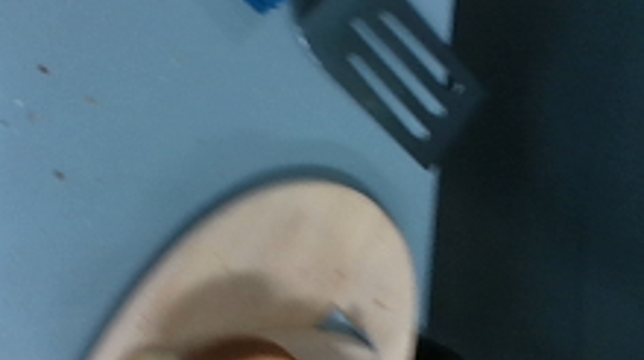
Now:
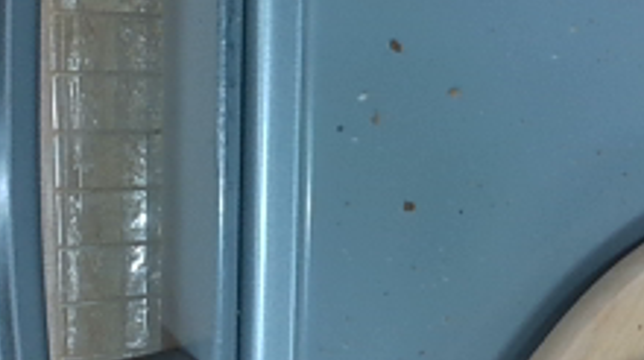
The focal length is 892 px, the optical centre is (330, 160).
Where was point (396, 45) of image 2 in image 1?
[44, 69]
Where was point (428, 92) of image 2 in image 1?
[70, 100]
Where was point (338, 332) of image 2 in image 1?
[8, 257]
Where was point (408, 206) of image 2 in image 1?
[59, 175]
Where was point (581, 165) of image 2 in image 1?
[187, 150]
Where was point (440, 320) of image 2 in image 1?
[85, 251]
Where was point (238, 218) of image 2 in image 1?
out of view
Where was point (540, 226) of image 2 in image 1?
[158, 190]
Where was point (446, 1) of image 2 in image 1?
[80, 42]
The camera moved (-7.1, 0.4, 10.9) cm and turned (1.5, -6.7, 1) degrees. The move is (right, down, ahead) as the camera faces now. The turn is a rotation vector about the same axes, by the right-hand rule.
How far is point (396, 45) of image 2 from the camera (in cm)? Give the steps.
Same point in image 1: (44, 69)
Lens distortion: small
Without the rotation = (44, 69) rotated by (-1.5, 6.7, -1) degrees = (155, 99)
Shift in x = 155 - 396 = -241 px
Pixels from centre = 155 - 330 = -175 px
Depth = (focal length * move right - pixels from centre * move ahead) / shift = (892 * (-7.1) - (-175) * 10.9) / (-241) = (-6333.2 - (-1907.5)) / (-241) = -4425.7 / (-241) = 18.4 cm
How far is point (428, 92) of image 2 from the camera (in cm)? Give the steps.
Same point in image 1: (70, 100)
Lens distortion: small
Without the rotation = (70, 100) rotated by (-1.5, 6.7, -1) degrees = (179, 128)
Shift in x = 179 - 428 = -249 px
Pixels from centre = 179 - 330 = -151 px
Depth = (focal length * move right - pixels from centre * move ahead) / shift = (892 * (-7.1) - (-151) * 10.9) / (-249) = (-6333.2 - (-1645.9)) / (-249) = -4687.3 / (-249) = 18.8 cm
